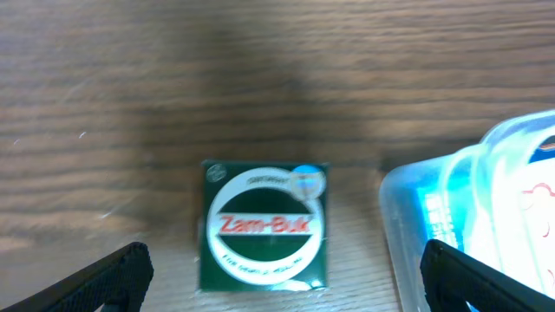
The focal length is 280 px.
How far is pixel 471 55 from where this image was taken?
0.615ft

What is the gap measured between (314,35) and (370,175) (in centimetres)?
9.6

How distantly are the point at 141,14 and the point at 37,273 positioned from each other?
15.9cm

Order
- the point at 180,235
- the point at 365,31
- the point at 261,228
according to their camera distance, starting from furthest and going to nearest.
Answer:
the point at 365,31
the point at 180,235
the point at 261,228

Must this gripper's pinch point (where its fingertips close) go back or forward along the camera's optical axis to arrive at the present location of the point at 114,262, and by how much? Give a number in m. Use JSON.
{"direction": "back", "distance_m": 0.019}

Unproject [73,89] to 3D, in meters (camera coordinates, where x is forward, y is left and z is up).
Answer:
(0.162, 0.120, 0.039)

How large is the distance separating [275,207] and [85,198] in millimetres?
108

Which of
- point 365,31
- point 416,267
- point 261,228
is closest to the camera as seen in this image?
point 416,267

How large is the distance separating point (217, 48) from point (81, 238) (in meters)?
0.134

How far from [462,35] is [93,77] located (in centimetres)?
23.8

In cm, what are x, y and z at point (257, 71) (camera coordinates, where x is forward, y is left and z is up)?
(17.3, 1.3, 5.3)

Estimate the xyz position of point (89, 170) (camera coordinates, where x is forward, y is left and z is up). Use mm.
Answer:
(158, 107, -8)

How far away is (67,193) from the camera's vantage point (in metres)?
0.155

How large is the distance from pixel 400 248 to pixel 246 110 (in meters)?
0.123

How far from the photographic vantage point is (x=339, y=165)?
171 mm

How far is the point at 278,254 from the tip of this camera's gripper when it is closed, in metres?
0.043

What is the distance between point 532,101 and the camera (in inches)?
7.38

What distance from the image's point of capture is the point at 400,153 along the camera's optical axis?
17.5 centimetres

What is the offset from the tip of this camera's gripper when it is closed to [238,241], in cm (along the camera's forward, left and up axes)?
(4.0, 1.9, -0.7)

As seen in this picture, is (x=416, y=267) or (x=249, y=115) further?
(x=249, y=115)

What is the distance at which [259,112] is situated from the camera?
0.170 meters

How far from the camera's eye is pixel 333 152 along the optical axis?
0.562ft

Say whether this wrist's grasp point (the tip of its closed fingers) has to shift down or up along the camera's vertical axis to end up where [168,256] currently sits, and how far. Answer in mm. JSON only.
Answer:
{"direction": "down", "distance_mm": 22}

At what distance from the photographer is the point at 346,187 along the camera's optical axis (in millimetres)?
169

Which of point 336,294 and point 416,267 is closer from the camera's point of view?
point 416,267

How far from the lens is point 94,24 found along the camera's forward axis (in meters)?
0.168
